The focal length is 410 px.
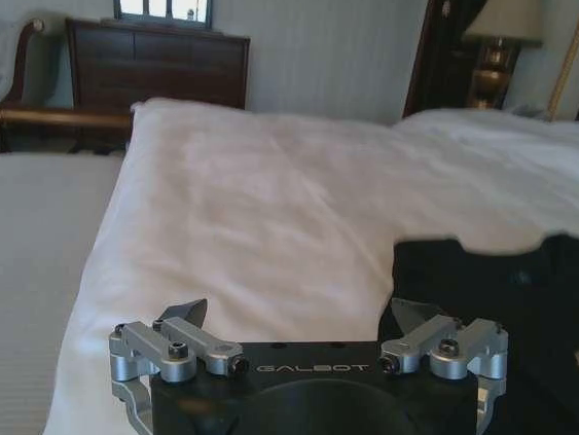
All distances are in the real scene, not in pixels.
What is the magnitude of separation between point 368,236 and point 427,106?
11.052 feet

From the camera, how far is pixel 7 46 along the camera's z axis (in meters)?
2.218

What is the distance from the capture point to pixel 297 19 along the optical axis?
3.215 metres

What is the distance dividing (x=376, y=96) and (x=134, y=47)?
2.084m

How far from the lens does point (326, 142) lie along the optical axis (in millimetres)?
1062

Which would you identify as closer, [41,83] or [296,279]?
[296,279]

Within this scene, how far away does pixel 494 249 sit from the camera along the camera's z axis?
0.585 meters

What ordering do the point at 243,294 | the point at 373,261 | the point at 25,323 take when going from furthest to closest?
the point at 25,323
the point at 373,261
the point at 243,294

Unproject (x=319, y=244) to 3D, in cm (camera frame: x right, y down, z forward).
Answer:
(3.8, 3.4, 52.0)

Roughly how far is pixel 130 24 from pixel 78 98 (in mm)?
586

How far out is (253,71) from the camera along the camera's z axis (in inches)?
129.74

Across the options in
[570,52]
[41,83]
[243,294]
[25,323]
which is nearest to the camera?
[243,294]

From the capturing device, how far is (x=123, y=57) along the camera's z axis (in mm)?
2573

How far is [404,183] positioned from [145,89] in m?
2.345

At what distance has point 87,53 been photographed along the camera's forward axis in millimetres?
2512

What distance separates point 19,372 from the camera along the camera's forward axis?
1.649 ft

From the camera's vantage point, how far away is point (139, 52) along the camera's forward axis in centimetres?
258.9

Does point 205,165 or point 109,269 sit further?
point 205,165

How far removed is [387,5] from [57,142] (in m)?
2.817

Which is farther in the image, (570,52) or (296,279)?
(570,52)

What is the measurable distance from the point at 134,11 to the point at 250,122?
2.322m

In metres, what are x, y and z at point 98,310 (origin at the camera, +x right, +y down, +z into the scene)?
(-0.189, 0.091, 0.394)

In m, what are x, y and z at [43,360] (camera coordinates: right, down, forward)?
(-0.326, 0.190, 0.526)
